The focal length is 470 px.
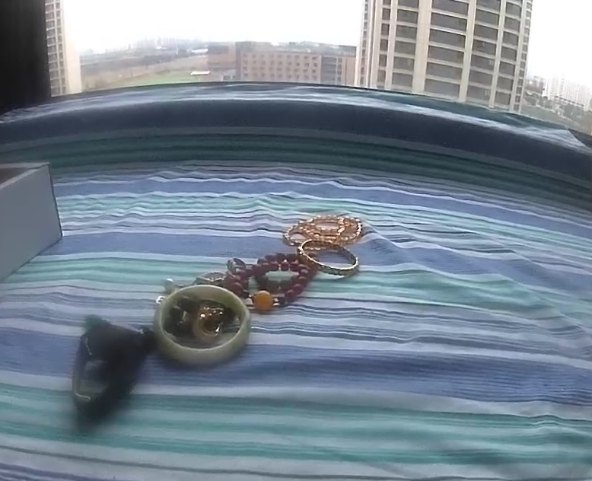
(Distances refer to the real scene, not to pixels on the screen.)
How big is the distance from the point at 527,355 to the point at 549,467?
12.7cm

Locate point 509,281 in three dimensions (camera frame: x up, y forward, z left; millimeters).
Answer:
(-35, 489, -239)

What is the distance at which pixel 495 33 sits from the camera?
2.975 ft

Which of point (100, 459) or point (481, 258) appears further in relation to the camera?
point (481, 258)

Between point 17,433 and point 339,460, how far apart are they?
222 mm

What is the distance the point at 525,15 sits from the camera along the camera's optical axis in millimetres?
882

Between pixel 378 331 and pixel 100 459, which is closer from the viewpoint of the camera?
pixel 100 459

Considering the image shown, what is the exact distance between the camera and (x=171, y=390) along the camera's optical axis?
311 millimetres

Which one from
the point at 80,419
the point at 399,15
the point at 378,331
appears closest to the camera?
the point at 80,419

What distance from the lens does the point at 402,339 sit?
38.1 cm

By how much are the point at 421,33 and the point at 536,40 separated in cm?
26.8

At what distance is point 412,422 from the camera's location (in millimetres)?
295

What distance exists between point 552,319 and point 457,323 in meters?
0.117

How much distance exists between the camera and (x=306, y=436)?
27.8cm

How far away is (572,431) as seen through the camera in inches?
11.32

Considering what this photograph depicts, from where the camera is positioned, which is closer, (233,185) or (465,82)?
(233,185)

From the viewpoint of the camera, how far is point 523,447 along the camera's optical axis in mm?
274

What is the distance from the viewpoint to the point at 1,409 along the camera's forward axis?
280mm

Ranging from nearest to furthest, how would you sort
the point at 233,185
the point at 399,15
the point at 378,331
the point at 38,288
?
the point at 378,331 < the point at 38,288 < the point at 233,185 < the point at 399,15

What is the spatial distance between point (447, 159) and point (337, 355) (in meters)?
0.571

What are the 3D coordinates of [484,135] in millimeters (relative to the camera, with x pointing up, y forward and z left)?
(208, 801, -339)

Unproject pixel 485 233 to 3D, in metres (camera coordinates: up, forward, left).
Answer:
(0.021, 0.612, -0.259)

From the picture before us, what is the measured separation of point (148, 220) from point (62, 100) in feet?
1.690
